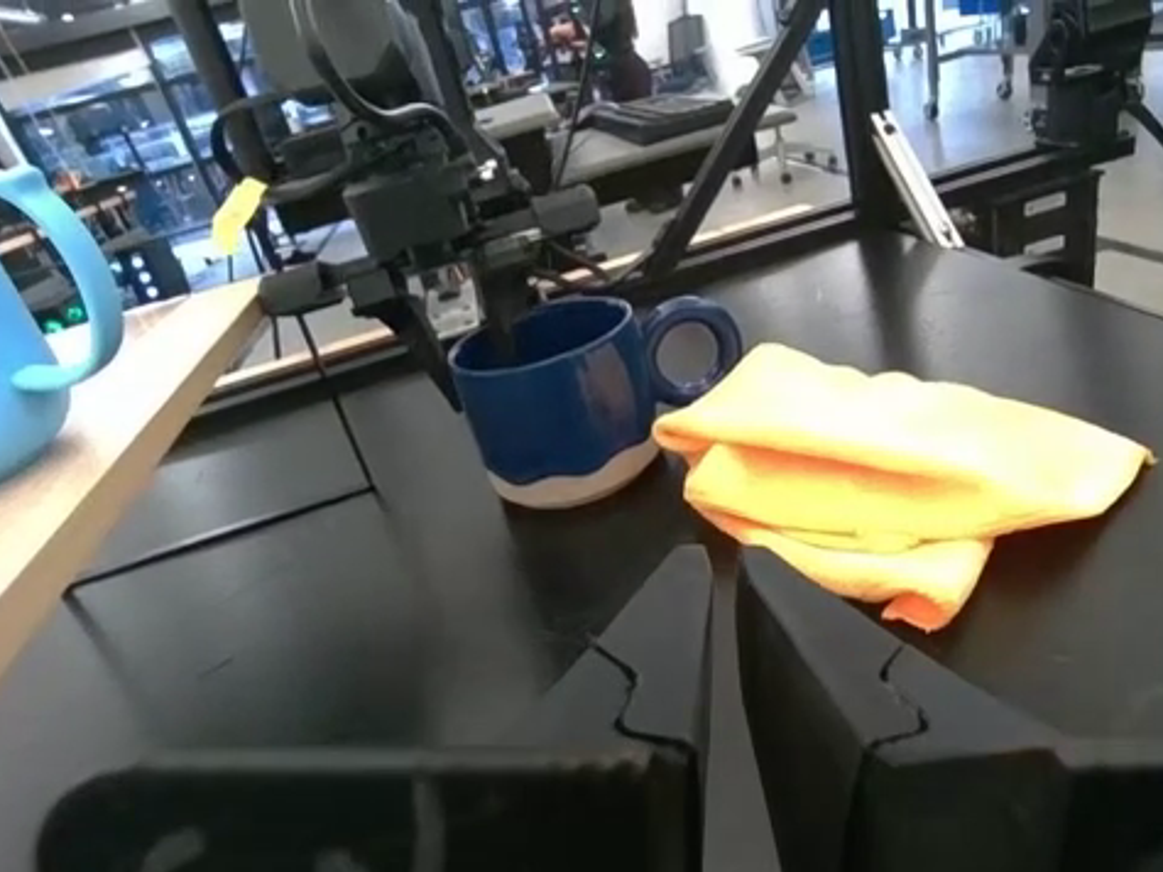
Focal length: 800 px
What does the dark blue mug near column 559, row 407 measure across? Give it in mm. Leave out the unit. 157
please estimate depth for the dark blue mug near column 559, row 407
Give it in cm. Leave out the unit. 39.6
